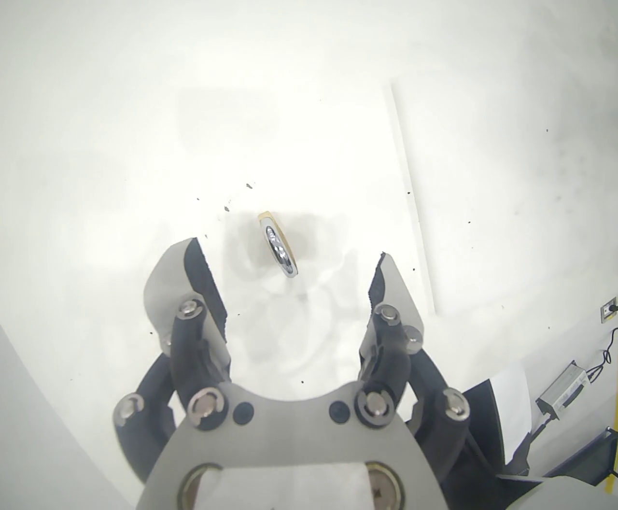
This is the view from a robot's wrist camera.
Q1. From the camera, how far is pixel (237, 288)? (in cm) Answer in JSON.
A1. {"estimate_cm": 17.7}

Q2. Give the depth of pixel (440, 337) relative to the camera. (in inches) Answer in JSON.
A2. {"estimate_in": 8.0}

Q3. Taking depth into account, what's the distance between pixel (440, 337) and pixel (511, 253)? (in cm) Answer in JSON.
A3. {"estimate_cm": 9.9}

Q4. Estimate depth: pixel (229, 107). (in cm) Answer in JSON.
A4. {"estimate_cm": 16.3}

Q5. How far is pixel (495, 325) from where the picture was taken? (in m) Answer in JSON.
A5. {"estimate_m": 0.211}

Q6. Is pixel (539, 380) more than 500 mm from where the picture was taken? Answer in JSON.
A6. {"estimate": true}

